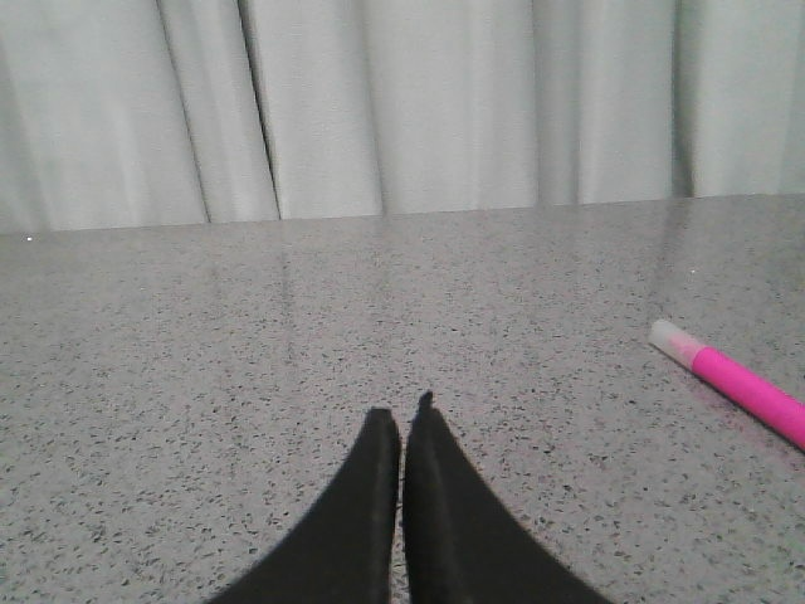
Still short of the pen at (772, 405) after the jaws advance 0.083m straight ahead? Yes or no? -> yes
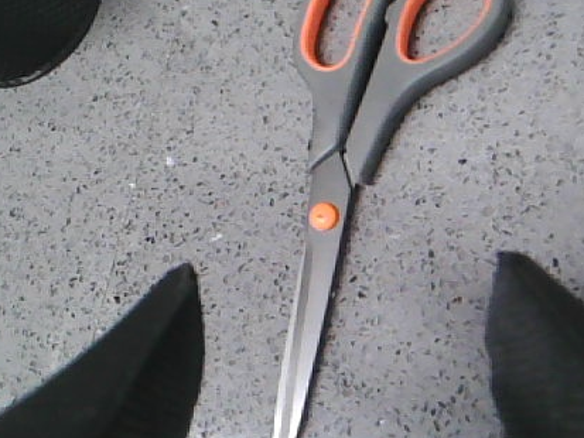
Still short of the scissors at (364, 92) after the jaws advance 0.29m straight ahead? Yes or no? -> no
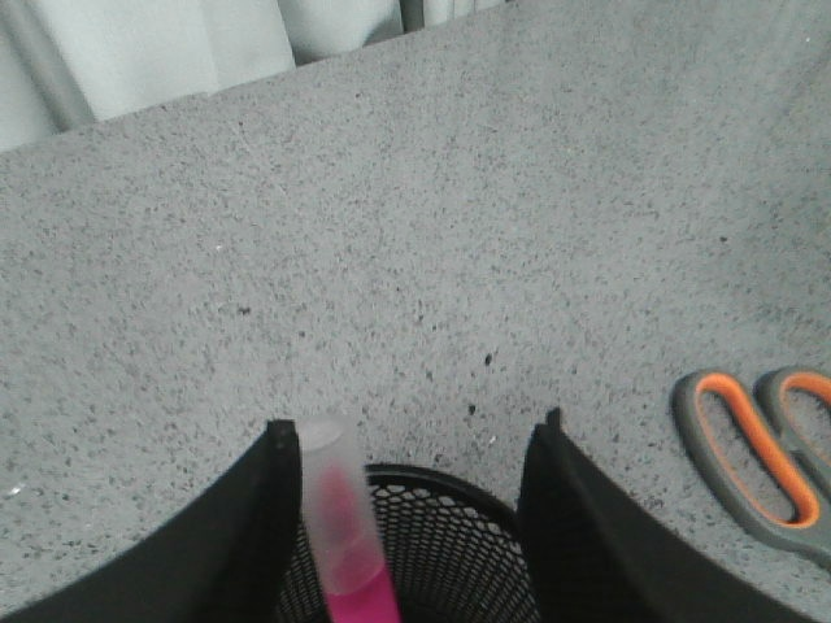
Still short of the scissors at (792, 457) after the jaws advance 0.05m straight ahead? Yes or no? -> yes
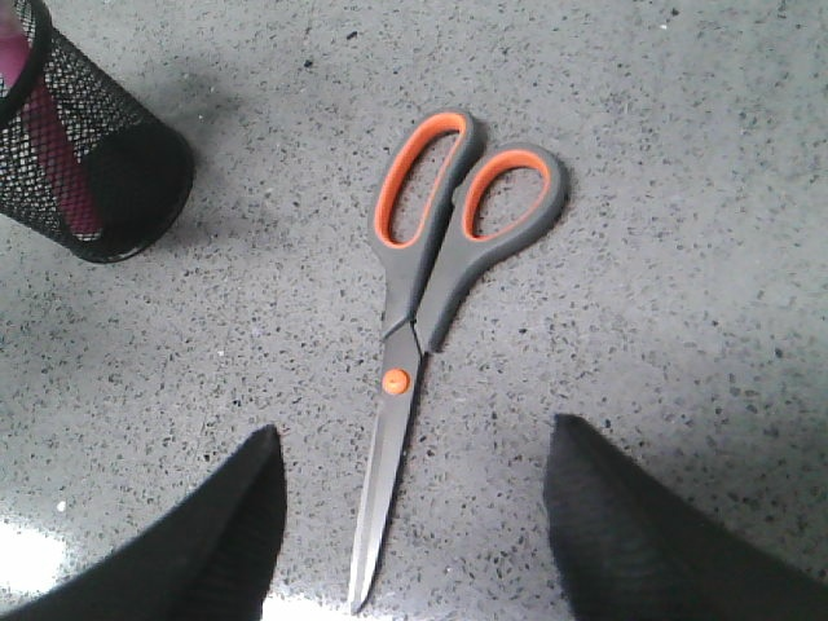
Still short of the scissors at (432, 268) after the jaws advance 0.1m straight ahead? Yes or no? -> yes
